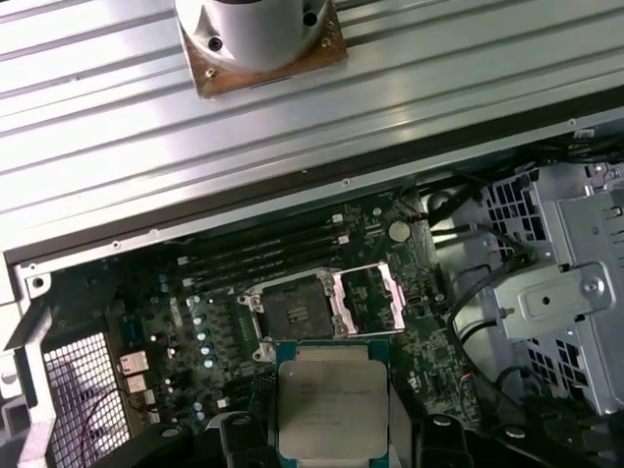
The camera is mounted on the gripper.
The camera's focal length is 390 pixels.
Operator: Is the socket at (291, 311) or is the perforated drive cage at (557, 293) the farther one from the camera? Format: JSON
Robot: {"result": "socket"}
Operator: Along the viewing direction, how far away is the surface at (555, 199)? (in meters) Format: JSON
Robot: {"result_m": 0.296}
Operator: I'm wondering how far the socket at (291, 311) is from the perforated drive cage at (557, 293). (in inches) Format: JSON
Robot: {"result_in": 8.7}
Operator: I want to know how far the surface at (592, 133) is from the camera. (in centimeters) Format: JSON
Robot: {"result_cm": 28.5}
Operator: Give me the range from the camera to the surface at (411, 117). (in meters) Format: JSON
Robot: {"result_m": 0.403}
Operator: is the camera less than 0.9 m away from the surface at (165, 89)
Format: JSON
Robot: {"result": true}
